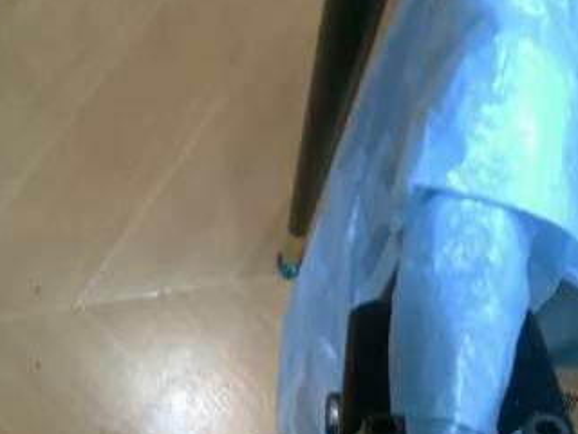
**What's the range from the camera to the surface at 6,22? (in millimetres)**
908 mm

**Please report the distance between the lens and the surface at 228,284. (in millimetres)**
829 mm

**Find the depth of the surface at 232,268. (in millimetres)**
835 mm

